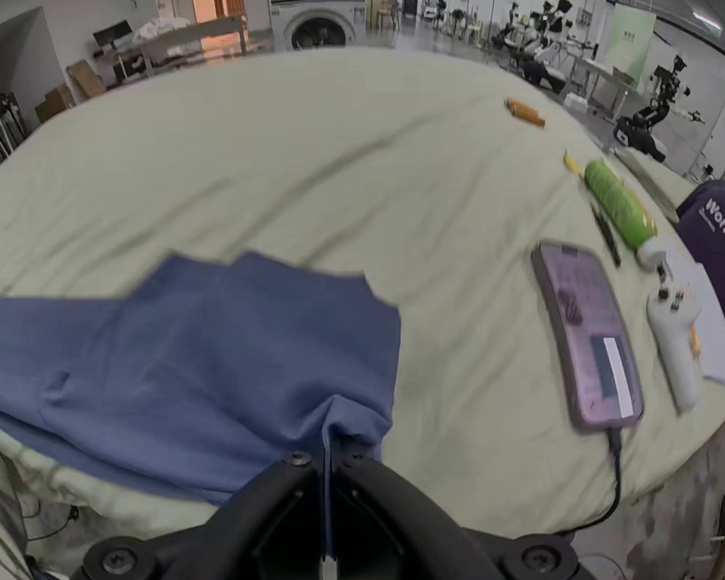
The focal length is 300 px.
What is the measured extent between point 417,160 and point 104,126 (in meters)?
0.741

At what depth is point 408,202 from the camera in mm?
276

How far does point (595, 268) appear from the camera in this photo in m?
0.233

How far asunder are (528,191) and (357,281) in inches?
9.92

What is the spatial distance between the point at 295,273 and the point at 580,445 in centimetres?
23.1

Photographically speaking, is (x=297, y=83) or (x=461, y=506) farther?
(x=297, y=83)

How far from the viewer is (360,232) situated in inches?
9.79

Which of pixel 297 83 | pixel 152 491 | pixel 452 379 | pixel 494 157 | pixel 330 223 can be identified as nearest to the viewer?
pixel 152 491

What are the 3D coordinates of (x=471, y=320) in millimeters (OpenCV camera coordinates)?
(78, 21, 203)

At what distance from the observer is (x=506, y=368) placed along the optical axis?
182mm

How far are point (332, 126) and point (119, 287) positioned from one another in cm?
33.0

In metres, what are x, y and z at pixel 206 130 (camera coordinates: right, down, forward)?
(-0.235, -0.252, 0.377)

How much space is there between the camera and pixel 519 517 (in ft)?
0.410

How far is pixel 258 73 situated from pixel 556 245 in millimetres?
737

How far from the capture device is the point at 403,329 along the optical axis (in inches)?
7.71

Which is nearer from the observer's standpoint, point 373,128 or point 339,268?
point 339,268

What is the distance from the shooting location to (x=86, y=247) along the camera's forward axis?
23.5 centimetres

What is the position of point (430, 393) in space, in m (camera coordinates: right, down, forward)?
(0.042, 0.062, 0.171)

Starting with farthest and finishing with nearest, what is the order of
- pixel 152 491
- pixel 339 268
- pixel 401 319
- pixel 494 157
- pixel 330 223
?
1. pixel 494 157
2. pixel 330 223
3. pixel 339 268
4. pixel 401 319
5. pixel 152 491

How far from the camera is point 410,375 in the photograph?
0.177 m

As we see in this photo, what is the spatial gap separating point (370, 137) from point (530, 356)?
12.30 inches

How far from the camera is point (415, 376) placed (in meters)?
0.177

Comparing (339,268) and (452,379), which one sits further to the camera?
(339,268)
